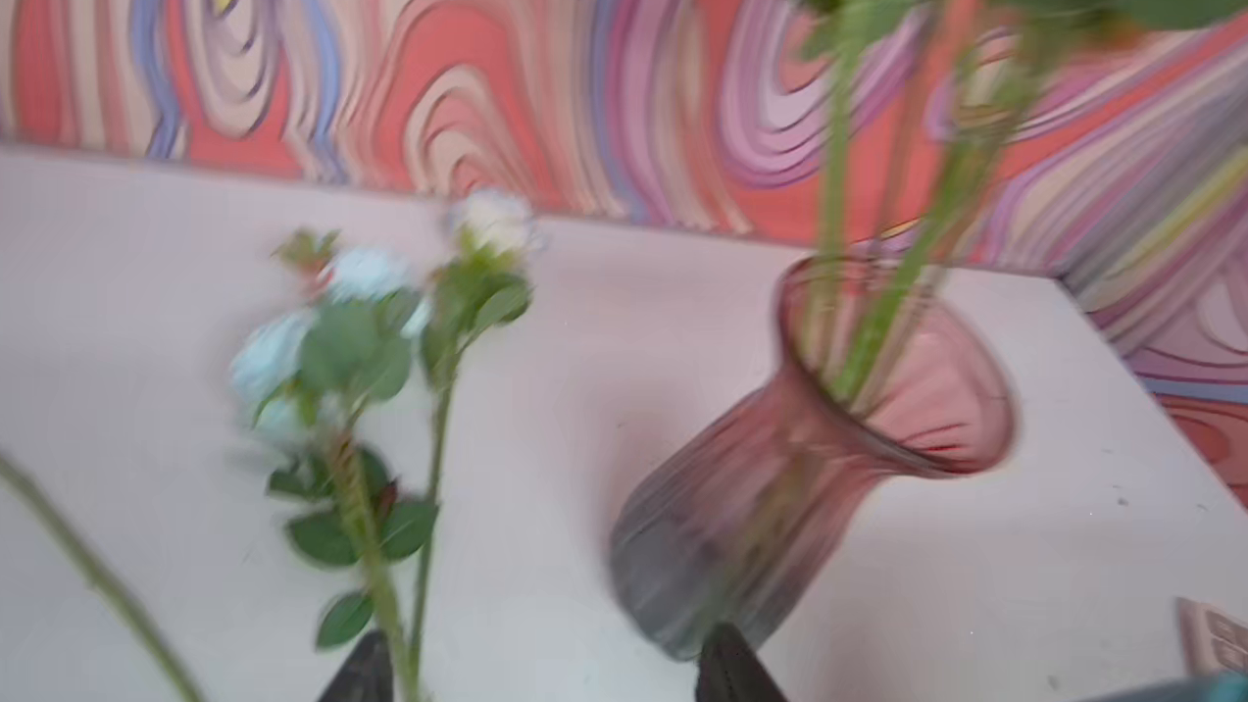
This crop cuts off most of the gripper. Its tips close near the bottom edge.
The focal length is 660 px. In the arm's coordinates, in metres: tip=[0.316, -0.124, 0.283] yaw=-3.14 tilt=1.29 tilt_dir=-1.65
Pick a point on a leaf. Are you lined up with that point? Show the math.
Leaf: pixel (343, 619)
Going straight down, the gripper lands: below the picture
Gap right in the picture ≈ -0.030 m
Gap up in the picture ≈ 0.106 m
Picture right, in the arm's axes = (cos(yaw), sin(yaw)) = (cos(-3.14), sin(-3.14)) = (-1.000, -0.002)
Picture up, in the arm's axes = (-sin(yaw), cos(yaw)) = (0.002, -1.000)
Move = gap right × picture right + gap up × picture up = -0.030 × (-1.000, -0.002) + 0.106 × (0.002, -1.000) = (0.030, -0.106) m
Goal = tip + move = (0.316, -0.124) + (0.030, -0.106) = (0.346, -0.230) m
Distance to move = √(0.030² + (-0.106)²) = 0.110 m
Lined up (within 0.02 m)? 0.110 ≥ 0.02, so no
